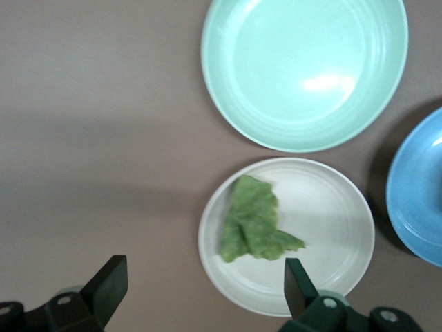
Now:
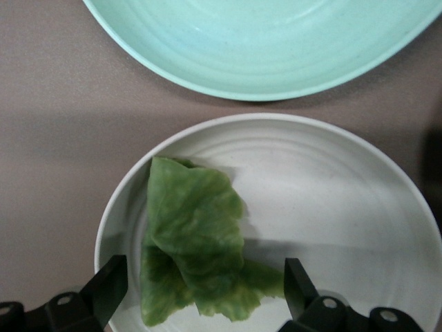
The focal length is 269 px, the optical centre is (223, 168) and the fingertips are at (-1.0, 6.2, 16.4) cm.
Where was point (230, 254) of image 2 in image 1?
[270, 226]
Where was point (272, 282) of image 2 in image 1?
[290, 241]
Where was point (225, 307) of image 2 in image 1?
[266, 253]
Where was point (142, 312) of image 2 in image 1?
[223, 256]
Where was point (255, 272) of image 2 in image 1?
[282, 236]
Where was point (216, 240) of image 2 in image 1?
[264, 218]
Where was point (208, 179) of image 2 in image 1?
[264, 187]
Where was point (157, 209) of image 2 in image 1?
[238, 201]
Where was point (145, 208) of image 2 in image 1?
[231, 200]
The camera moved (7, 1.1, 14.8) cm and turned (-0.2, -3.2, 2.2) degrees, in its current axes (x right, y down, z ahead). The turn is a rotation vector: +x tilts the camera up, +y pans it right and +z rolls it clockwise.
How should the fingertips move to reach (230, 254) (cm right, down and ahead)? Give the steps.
Same point in image 1: (270, 226)
Lens distortion: small
With the camera's turn undone = (270, 226) rotated by (0.2, 3.2, -2.2) degrees = (288, 224)
Shift in x = 288 - 230 = 58 px
Pixels from centre = 288 - 223 = 65 px
Depth = (focal length * move right - pixels from centre * move ahead) / shift = (269 * 7 - 65 * 14.8) / 58 = (1883 - 962) / 58 = 921 / 58 = 15.9 cm
Right of the camera = (x - centre x) * depth / focal length = (230 - 223) * 15.9 / 269 = 0.4 cm
Down from the camera = (y - centre y) * depth / focal length = (254 - 168) * 15.9 / 269 = 5.1 cm
Offset = (right, down, depth) - fingertips = (0.4, 5.1, 15.9) - (-1.0, 6.2, 16.4) = (1.4, -1.1, -0.5) cm
Would the fingertips close on that exact spot? maybe
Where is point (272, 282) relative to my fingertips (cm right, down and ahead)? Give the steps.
Same point in image 1: (290, 241)
Lens distortion: small
With the camera's turn undone = (290, 241) rotated by (0.2, 3.2, -2.2) degrees = (309, 238)
Shift in y = 238 - 282 = -44 px
Pixels from centre = 238 - 168 = 70 px
Depth = (focal length * move down - pixels from centre * move ahead) / shift = (269 * 1.1 - 70 * 14.8) / (-44) = (295.9 - 1036) / (-44) = -740.1 / (-44) = 16.8 cm
Right of the camera = (x - centre x) * depth / focal length = (272 - 223) * 16.8 / 269 = 3.1 cm
Down from the camera = (y - centre y) * depth / focal length = (282 - 168) * 16.8 / 269 = 7.1 cm
Offset = (right, down, depth) - fingertips = (3.1, 7.1, 16.8) - (-1.0, 6.2, 16.4) = (4.1, 0.9, 0.4) cm
Would the fingertips close on that exact spot? maybe
